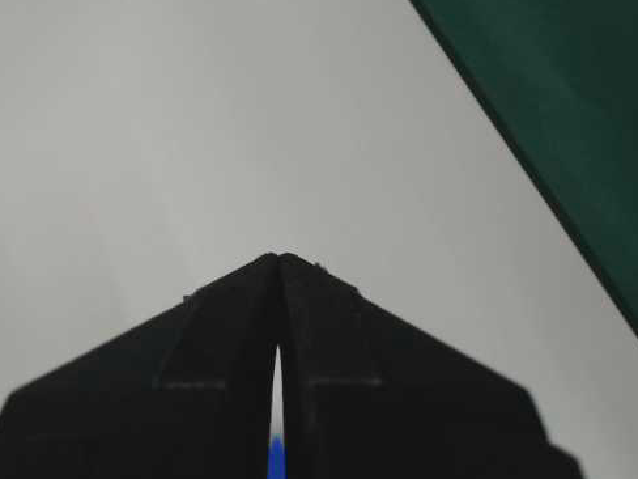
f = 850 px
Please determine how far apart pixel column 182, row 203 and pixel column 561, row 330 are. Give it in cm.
16.0 cm
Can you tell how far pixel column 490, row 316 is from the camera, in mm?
321 mm
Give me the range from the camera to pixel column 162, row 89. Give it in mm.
385 mm
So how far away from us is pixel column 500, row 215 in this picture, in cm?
34.1 cm
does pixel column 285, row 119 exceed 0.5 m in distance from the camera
No
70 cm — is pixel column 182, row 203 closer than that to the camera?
Yes
